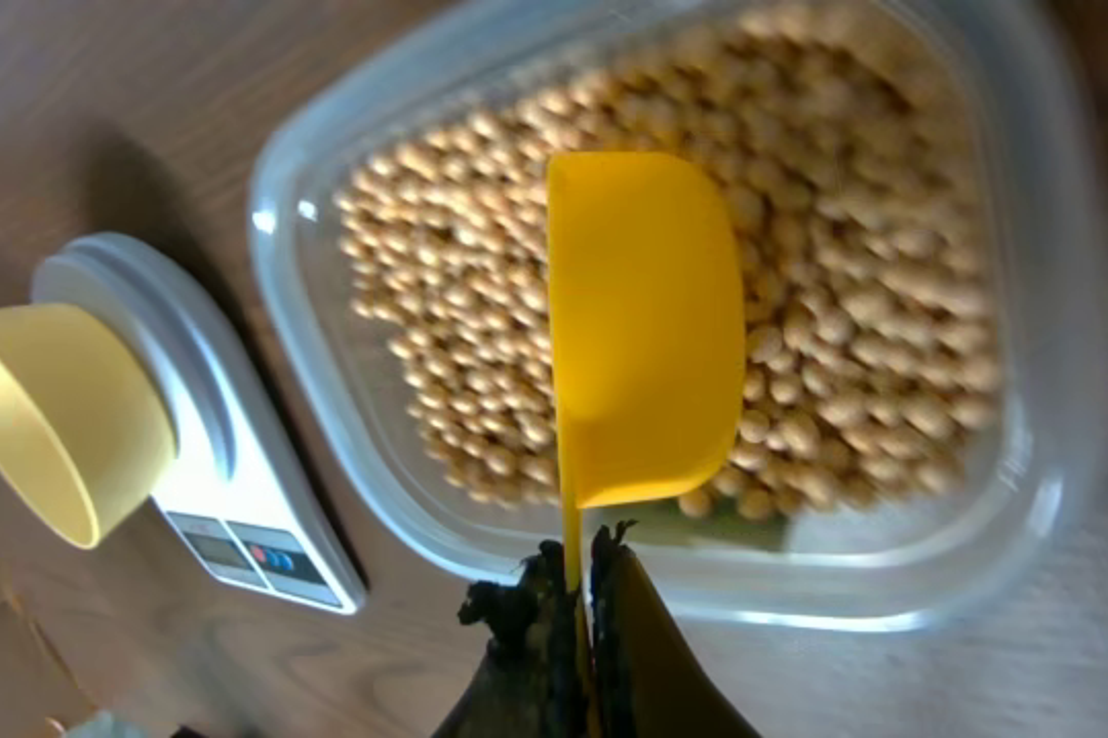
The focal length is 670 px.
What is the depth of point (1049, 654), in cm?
17.6
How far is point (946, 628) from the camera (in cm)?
18.9
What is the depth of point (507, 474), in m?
0.175
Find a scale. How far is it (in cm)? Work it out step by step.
Position in the image: (234, 501)
Opposite edges: (86, 238), (309, 606)
Size in pixels = sqrt((309 - 86)^2 + (606 - 238)^2) = 430 px
True size: about 22.0 cm
Depth = focal length * true size / size in pixels = 670 * 22.0 / 430 = 34.3 cm
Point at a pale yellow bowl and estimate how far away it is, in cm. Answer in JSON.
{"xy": [62, 408], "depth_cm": 26.1}
